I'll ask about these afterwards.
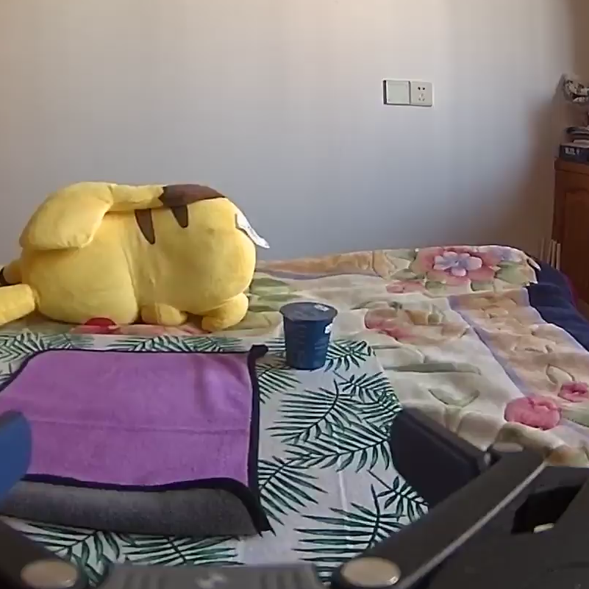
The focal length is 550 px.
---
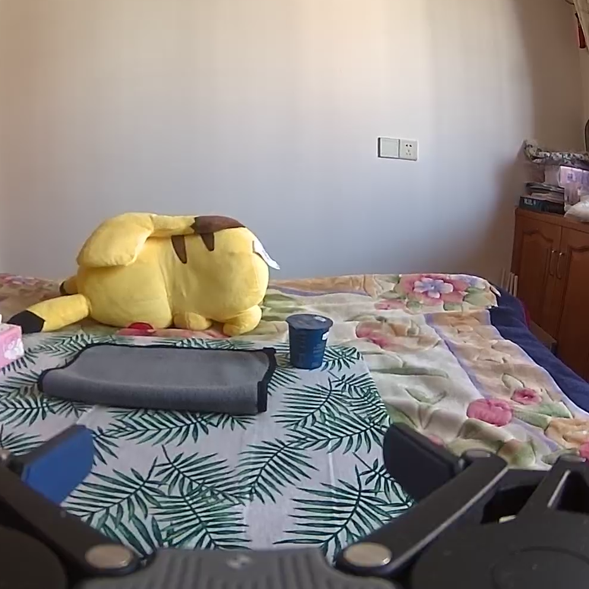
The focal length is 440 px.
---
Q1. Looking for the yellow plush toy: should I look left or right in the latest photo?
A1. left

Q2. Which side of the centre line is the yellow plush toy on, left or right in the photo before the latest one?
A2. left

